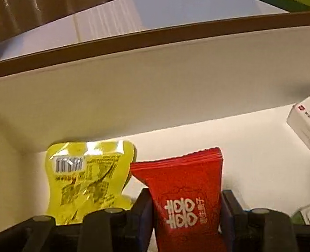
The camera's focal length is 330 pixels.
Q: Can you tell me whether the spot at pixel (121, 144) or the red candy packet at pixel (187, 212) is closer to the camera? Return JSON.
A: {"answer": "red candy packet at pixel (187, 212)"}
Q: Checking: how far is the open brown box at pixel (153, 38) from my camera right now? Give it in centimetres. Return JSON.
A: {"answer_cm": 20.2}
Q: What's the camera's distance to the spot at pixel (26, 28)? Give it in centimetres. Return JSON.
A: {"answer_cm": 134.0}
Q: For the log: distance between the red candy packet at pixel (187, 212) and the open brown box at pixel (153, 38)? Give it in centimetres. Return JSON.
A: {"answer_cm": 11.3}
Q: Could you estimate how far the yellow packet at pixel (85, 177) is from the camera? Give it in centimetres. Return JSON.
A: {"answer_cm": 26.1}
Q: In this image, is the spot at pixel (249, 183) over 20 cm away from the camera? Return JSON.
A: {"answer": true}
Q: dist the spot at pixel (121, 144) to the yellow packet at pixel (85, 177)? Give it in centimetres. Return JSON.
A: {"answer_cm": 4.4}
